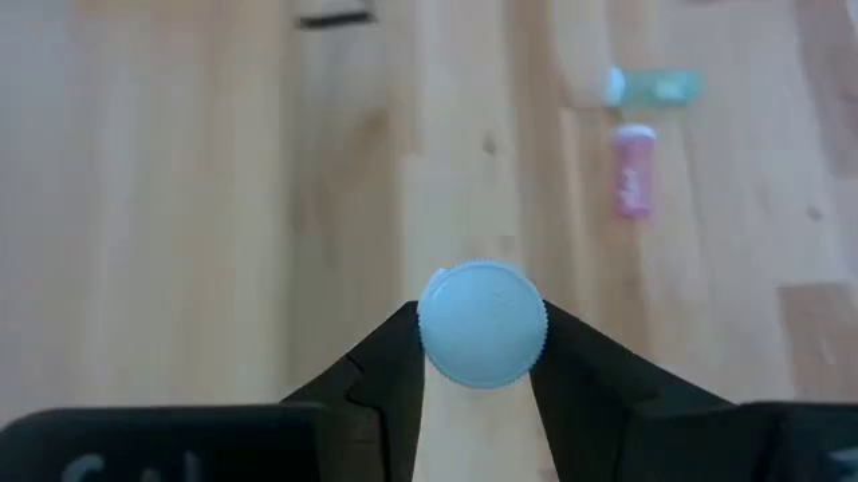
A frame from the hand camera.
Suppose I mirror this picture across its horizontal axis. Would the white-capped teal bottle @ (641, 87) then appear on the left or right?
Right.
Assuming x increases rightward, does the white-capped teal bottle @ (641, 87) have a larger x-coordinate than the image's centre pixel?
Yes.
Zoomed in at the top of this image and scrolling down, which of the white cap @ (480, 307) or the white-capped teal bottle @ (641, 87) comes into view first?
The white-capped teal bottle.
